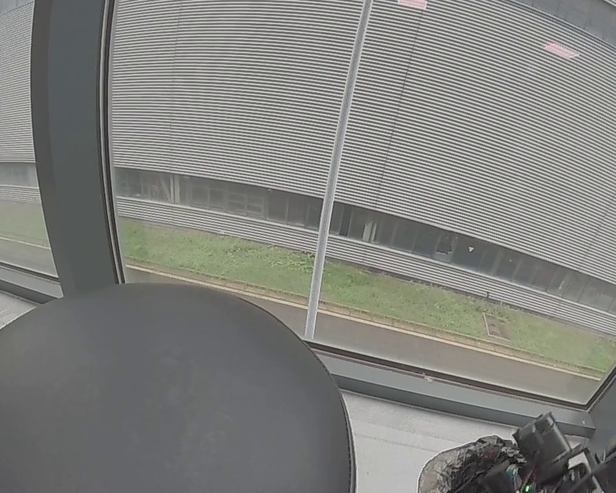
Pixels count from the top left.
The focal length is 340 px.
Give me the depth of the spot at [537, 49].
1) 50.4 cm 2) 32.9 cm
1) 50.4 cm

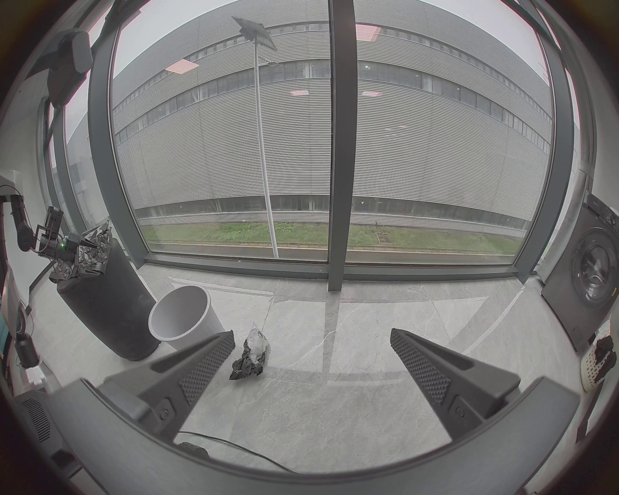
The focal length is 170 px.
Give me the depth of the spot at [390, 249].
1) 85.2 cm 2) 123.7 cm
1) 85.2 cm

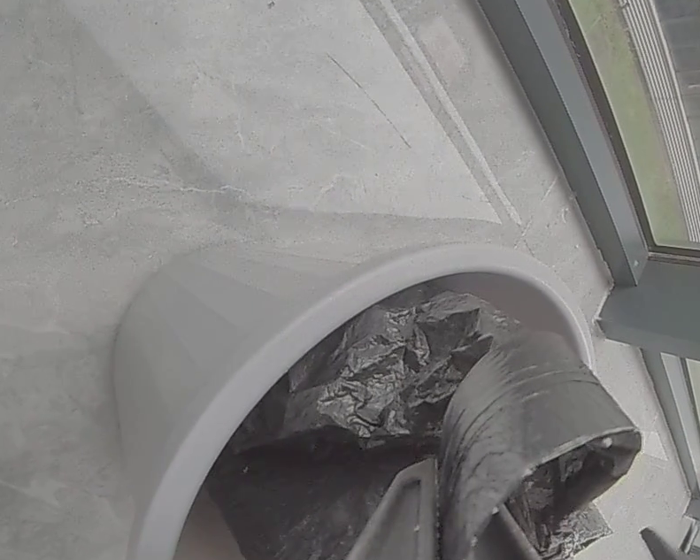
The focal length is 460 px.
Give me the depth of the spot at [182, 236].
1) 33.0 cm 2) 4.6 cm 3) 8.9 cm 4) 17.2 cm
1) 33.0 cm

